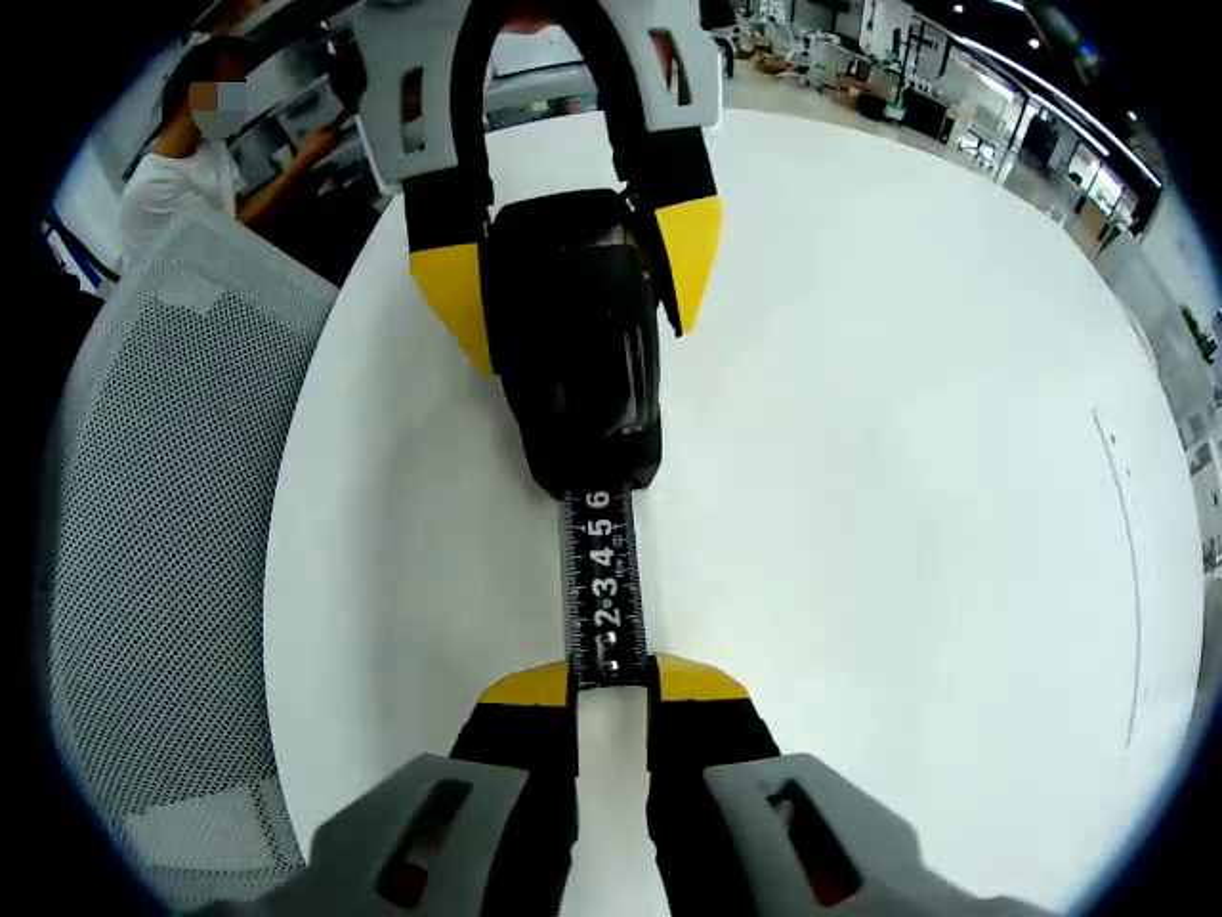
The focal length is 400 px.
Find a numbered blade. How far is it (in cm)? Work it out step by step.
Location: (608, 650)
Edge pixels: (566, 590), (639, 585)
Span in pixels = √((639 - 566)² + (590 - 585)²) = 73 px
Actual span ≈ 2.3 cm
Depth = focal length · actual span / span in pixels = 400 · 2.3 / 73 = 12.6 cm
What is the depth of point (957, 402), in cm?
15.1
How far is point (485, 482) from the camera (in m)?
0.15
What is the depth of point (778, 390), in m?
0.16
